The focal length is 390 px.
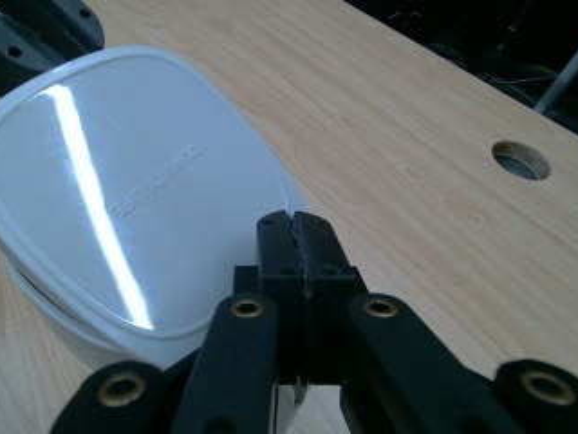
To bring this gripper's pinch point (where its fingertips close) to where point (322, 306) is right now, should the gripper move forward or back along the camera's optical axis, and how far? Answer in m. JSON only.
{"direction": "back", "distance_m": 0.033}

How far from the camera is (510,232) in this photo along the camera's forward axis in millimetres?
294

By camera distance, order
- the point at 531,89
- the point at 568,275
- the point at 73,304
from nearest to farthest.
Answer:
the point at 73,304, the point at 568,275, the point at 531,89

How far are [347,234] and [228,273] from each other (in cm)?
17.4

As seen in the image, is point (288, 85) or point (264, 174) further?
point (288, 85)

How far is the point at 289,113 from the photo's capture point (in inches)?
13.60

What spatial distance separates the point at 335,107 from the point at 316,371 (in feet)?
1.020

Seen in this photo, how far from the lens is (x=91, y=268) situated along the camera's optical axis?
89 mm

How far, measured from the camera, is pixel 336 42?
17.24 inches

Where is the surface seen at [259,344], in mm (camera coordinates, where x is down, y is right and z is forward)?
(20, -5, 62)

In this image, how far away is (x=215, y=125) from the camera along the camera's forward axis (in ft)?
0.434

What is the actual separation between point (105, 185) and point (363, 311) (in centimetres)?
7.0

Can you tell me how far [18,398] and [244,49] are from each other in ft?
1.163

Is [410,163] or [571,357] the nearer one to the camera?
[571,357]

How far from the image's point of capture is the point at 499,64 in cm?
182.2

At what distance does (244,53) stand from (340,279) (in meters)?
0.368

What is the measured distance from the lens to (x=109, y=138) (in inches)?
4.10

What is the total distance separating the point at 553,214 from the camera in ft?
1.027

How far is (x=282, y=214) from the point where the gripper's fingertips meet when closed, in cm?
1.2

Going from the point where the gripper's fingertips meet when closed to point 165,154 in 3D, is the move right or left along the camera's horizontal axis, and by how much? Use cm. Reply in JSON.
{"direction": "left", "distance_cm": 3.6}

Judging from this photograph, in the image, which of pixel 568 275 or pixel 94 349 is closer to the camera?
pixel 94 349

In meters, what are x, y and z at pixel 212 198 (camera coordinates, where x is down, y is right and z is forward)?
(-0.006, -0.023, 0.116)

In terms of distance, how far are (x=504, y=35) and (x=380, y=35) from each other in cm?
173.1

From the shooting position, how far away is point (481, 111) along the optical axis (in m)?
0.392

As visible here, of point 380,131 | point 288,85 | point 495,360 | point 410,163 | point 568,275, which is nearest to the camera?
point 495,360

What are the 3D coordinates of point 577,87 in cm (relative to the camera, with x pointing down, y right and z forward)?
(-52.0, 115.4, 167.1)

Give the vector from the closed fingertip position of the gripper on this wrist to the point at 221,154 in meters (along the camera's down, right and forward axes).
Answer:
(-0.029, -0.022, 0.014)
